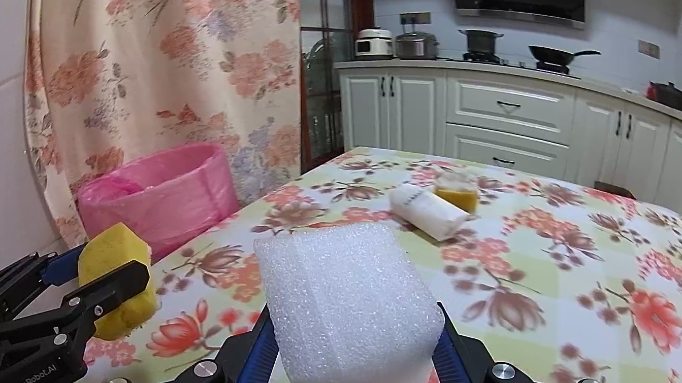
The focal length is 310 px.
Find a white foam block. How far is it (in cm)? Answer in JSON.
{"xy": [356, 317], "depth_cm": 9.4}
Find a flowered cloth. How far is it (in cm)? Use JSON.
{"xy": [574, 283], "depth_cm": 23.4}
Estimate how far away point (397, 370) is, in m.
0.09
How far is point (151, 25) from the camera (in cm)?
41.4
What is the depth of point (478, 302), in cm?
23.1
